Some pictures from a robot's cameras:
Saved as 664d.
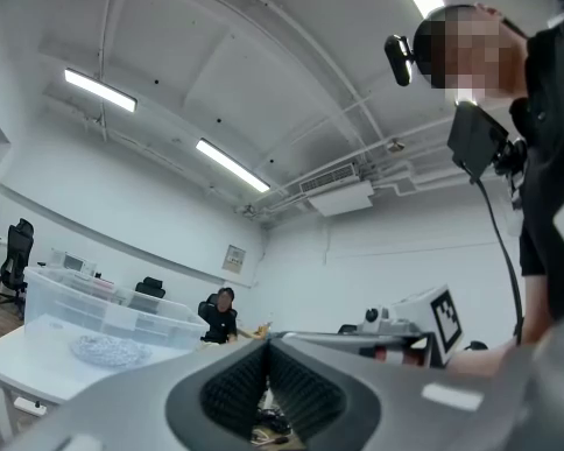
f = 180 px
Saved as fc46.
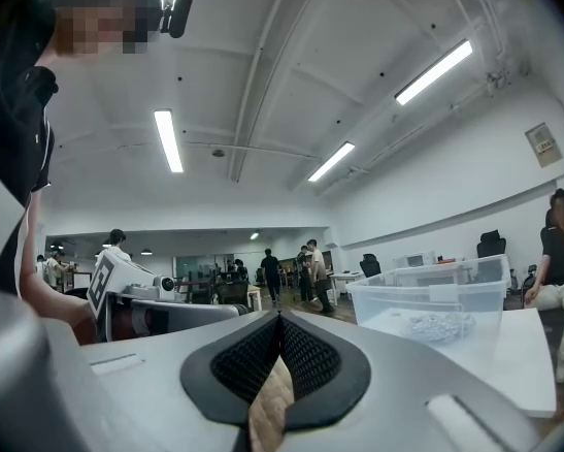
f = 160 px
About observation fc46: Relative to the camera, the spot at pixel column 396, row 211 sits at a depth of 289 centimetres.
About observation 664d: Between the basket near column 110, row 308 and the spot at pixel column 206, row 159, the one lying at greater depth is the spot at pixel column 206, row 159.
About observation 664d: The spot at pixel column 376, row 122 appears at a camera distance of 206 centimetres.
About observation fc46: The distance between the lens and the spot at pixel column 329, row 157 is 253 centimetres.
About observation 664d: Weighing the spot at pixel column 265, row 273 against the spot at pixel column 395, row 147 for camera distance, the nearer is the spot at pixel column 395, row 147.
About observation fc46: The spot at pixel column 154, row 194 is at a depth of 291 centimetres.
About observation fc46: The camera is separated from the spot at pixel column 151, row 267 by 519 centimetres.
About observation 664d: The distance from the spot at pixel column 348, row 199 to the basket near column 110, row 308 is 273 centimetres.
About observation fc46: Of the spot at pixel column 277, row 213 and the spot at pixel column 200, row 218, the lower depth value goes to the spot at pixel column 200, row 218.
